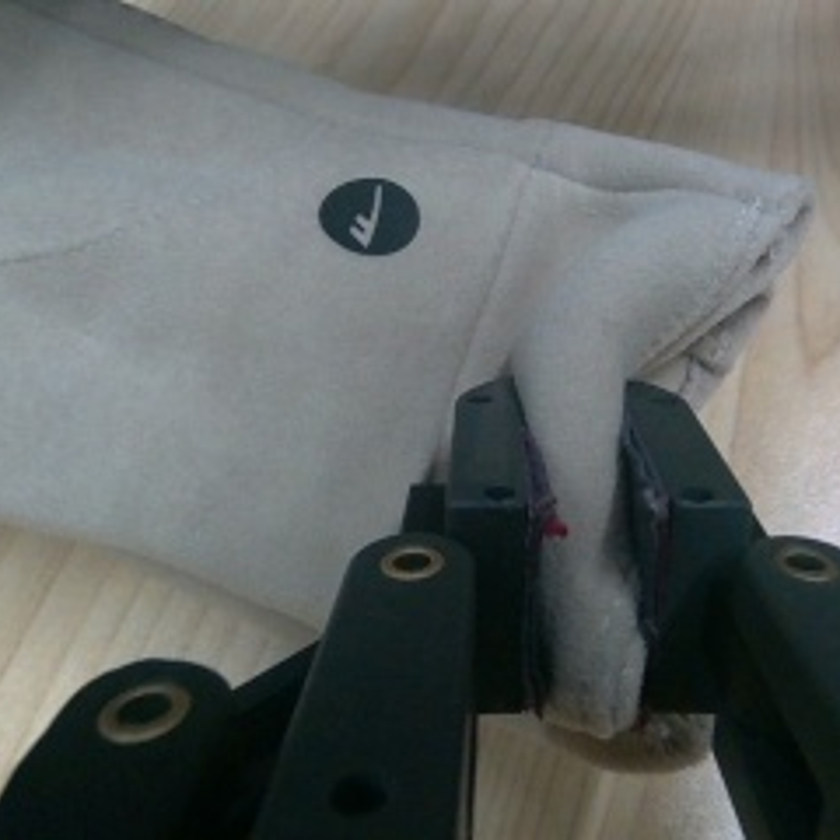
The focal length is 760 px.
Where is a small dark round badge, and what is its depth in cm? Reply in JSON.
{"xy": [365, 211], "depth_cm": 14.8}
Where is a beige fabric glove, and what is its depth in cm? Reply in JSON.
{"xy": [145, 288], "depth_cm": 13.4}
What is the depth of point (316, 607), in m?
0.101
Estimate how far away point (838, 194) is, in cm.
16.1
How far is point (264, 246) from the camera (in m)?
0.141
